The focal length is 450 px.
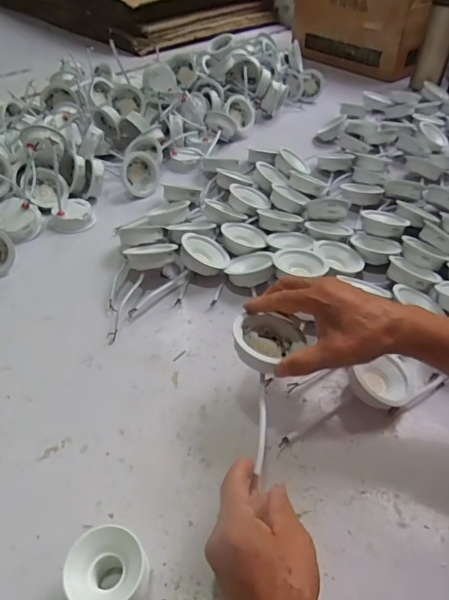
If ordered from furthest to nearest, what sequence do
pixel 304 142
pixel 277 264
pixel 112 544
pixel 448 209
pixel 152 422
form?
1. pixel 304 142
2. pixel 448 209
3. pixel 277 264
4. pixel 152 422
5. pixel 112 544

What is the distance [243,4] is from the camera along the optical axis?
164.4 cm

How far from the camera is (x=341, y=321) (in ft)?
1.249

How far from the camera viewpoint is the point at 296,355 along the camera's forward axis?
384mm

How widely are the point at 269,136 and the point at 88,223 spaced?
0.482 meters

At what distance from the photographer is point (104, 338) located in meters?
0.535

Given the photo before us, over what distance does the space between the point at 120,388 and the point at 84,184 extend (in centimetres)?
41.2

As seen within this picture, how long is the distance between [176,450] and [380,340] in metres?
0.219

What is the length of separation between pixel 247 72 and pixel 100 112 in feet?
1.155

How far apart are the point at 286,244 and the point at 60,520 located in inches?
17.64

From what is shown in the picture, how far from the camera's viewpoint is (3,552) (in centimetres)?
36.5

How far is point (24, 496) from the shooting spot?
39.9 centimetres

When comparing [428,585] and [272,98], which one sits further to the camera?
[272,98]

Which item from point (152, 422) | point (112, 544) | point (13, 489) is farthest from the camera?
point (152, 422)

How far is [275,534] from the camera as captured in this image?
306mm

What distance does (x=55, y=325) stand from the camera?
553 millimetres

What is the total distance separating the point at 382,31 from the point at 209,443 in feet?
4.021

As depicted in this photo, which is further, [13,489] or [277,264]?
[277,264]

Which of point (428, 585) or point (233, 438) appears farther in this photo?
point (233, 438)

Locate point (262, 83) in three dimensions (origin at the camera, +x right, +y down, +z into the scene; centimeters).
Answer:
(8.6, -48.9, 102.8)

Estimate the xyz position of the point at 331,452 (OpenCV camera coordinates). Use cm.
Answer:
(10.4, 14.9, 43.5)

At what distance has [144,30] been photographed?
138.1 cm

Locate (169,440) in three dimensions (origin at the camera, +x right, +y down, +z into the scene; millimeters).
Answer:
(-55, 140, 442)
